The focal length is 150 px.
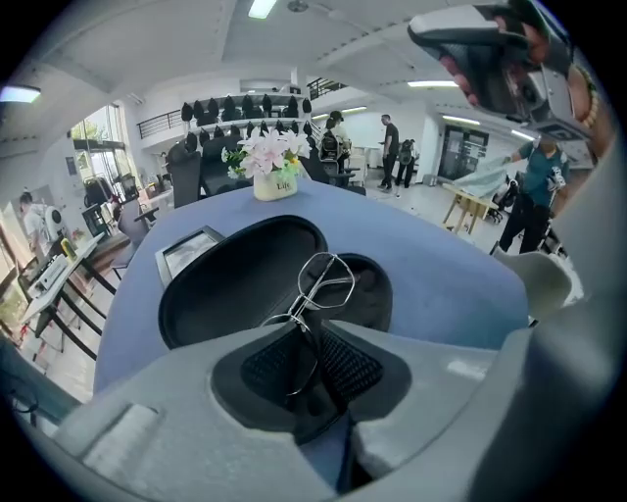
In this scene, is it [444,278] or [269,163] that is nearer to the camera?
[444,278]

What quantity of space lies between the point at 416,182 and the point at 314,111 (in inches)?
185.35

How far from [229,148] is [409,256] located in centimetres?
128.2

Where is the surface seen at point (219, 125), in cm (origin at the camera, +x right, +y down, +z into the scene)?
(-125.2, -170.6, 151.0)

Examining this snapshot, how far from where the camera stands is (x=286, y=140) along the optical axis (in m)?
0.306

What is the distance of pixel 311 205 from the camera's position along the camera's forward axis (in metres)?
0.357

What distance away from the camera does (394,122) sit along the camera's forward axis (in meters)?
3.564

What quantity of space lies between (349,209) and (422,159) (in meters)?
5.690

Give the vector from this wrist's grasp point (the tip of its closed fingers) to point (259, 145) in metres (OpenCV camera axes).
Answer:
(-0.122, -0.285, 0.174)

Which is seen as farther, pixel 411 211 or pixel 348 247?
pixel 411 211

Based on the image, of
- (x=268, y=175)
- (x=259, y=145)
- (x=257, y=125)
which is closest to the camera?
(x=259, y=145)

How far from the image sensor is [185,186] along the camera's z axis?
3.010ft

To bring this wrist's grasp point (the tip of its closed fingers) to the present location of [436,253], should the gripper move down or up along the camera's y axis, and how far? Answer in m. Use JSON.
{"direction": "up", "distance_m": 0.046}

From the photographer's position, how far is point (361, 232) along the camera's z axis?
24.9 cm

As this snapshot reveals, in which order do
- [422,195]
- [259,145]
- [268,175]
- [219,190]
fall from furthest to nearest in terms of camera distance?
[422,195] > [219,190] > [268,175] > [259,145]

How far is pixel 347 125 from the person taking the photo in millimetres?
4428

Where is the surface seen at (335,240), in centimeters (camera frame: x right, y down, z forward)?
(4.1, -1.3, 23.4)

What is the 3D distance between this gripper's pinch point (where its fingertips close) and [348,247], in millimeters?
131

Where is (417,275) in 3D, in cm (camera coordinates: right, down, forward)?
(14.1, 3.5, 16.8)

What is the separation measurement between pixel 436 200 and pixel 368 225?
4.263 m

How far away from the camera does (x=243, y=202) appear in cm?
40.3

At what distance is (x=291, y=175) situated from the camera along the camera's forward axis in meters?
0.383

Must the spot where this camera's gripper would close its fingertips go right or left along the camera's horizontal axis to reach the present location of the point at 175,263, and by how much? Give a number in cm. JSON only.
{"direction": "left", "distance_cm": 21.8}

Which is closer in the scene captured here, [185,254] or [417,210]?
[185,254]

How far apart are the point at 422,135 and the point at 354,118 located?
245.4 centimetres

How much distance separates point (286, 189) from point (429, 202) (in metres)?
3.843

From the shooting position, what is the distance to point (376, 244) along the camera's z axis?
222 mm
